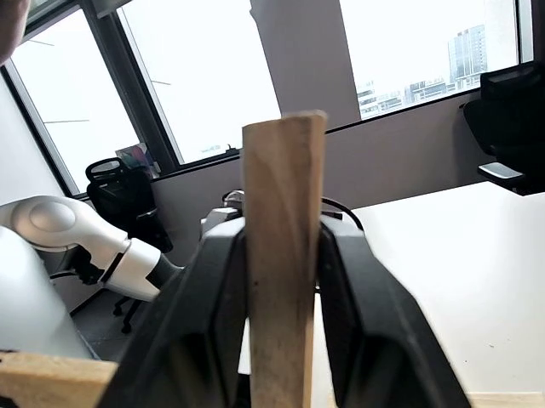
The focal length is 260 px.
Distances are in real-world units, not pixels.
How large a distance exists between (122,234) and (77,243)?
5.2 centimetres

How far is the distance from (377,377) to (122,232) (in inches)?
15.20

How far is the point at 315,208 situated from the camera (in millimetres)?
80

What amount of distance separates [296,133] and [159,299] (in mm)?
57

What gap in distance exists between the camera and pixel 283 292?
0.283 ft

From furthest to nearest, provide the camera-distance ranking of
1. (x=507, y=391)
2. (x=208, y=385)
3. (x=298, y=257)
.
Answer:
(x=507, y=391)
(x=298, y=257)
(x=208, y=385)

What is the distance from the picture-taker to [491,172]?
3.398 ft

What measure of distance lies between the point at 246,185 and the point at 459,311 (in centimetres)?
43.4

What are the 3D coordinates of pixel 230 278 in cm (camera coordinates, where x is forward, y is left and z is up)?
(6.8, 1.2, -1.6)

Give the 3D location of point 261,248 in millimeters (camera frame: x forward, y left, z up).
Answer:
(84, 5, -10)

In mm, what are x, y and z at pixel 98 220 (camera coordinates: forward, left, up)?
(338, 233, -5)

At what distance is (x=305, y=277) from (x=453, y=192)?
84.1 cm

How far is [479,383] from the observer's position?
0.28 m

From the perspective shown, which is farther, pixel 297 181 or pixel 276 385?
pixel 276 385

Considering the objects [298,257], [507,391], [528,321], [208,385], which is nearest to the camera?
[208,385]

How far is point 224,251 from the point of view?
7.3 cm

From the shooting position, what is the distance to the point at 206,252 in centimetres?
7.4

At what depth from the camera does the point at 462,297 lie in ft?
1.32

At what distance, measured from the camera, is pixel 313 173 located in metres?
0.08

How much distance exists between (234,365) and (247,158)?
0.06 meters

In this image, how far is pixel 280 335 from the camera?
0.09m

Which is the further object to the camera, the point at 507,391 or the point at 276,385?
the point at 507,391

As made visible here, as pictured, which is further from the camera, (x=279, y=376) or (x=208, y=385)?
(x=279, y=376)
